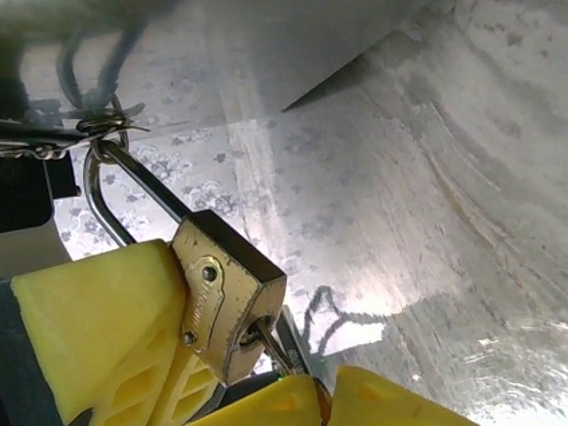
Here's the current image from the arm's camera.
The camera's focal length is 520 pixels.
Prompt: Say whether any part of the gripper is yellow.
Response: Yes, it has yellow parts.

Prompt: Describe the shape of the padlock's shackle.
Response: The shackle is a long, narrow U shape.

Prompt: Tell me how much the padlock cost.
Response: Can't tell from the photo.

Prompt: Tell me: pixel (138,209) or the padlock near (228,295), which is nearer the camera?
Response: the padlock near (228,295)

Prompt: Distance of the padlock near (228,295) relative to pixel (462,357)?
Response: approximately 50 mm

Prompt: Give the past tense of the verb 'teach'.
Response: Taught

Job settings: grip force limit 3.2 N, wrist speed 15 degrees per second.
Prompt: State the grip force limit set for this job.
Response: 3.2 N

